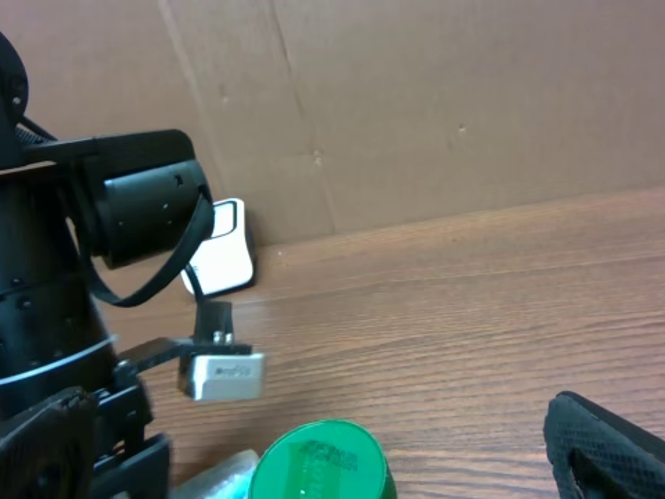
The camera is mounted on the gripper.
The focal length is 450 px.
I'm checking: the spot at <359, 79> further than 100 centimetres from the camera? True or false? false
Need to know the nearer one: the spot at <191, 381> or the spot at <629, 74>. spot at <191, 381>
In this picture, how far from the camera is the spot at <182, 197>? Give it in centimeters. 23.4
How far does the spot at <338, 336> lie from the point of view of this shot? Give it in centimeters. 43.5
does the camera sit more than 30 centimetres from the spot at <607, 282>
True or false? true
